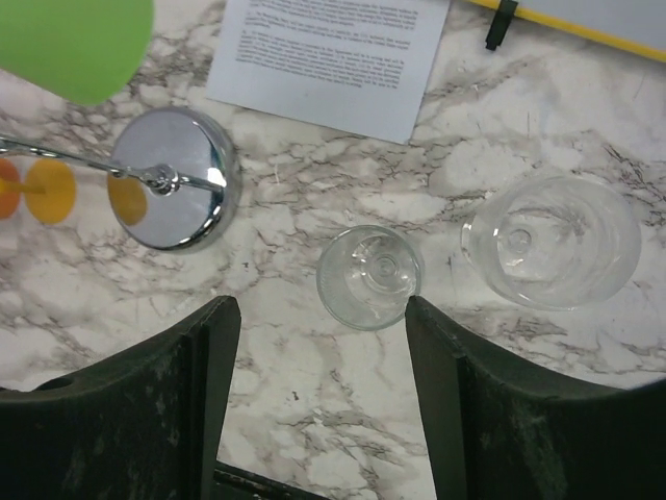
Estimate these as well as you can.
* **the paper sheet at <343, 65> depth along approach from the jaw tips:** 28.6 centimetres
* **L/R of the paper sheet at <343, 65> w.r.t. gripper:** Right
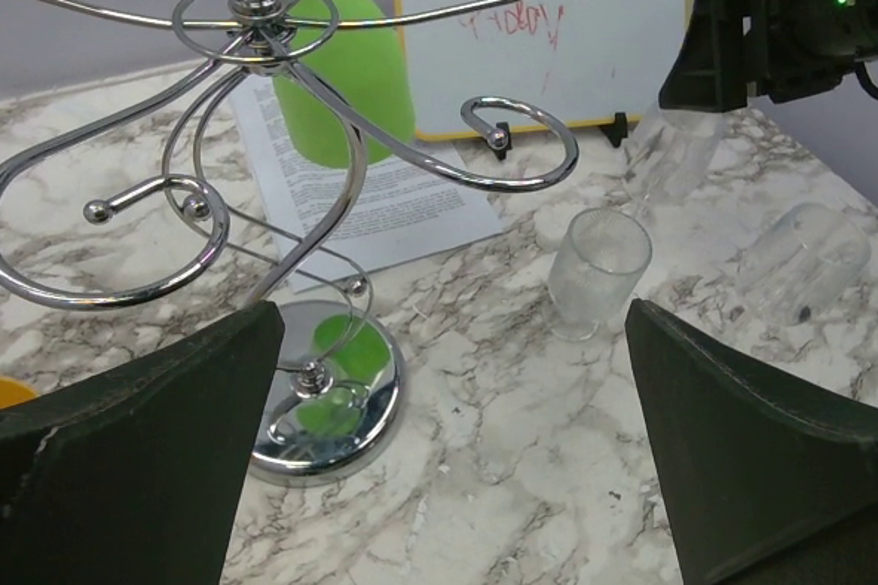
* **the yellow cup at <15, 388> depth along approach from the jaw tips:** 3.7 centimetres
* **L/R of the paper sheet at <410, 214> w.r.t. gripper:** Left
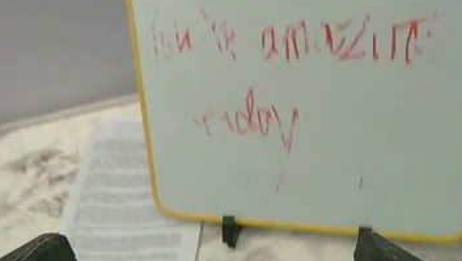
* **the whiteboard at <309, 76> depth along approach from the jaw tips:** 31.4 centimetres
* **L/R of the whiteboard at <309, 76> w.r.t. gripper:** Right
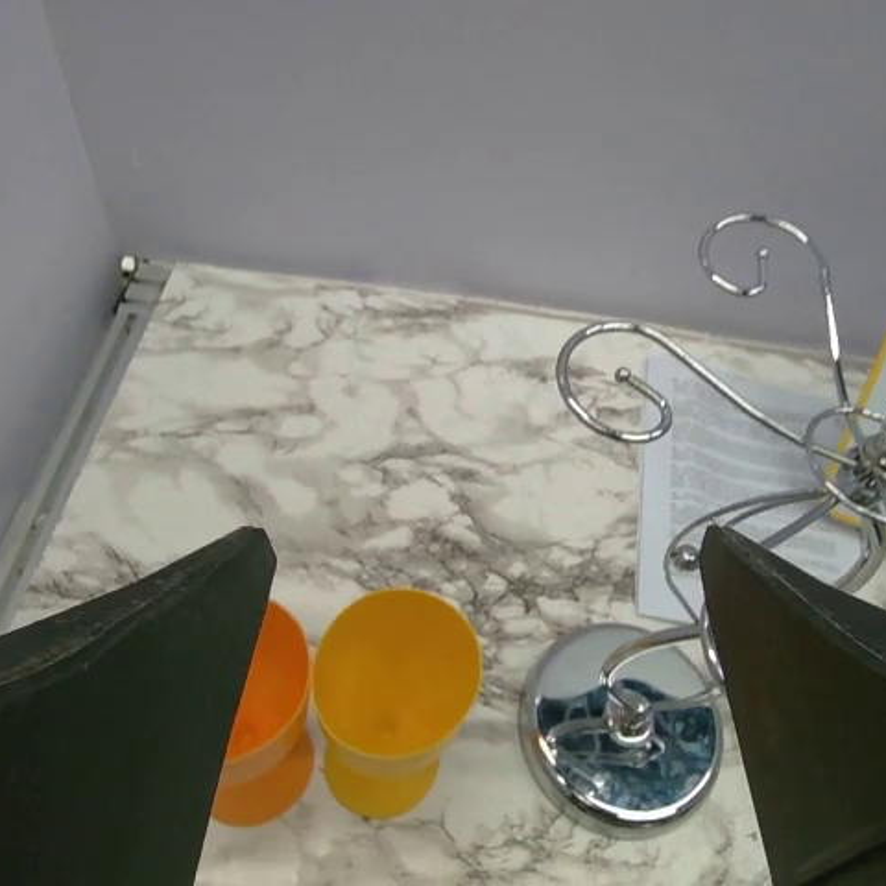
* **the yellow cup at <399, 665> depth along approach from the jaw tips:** 8.9 centimetres
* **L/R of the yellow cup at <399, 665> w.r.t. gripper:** Left
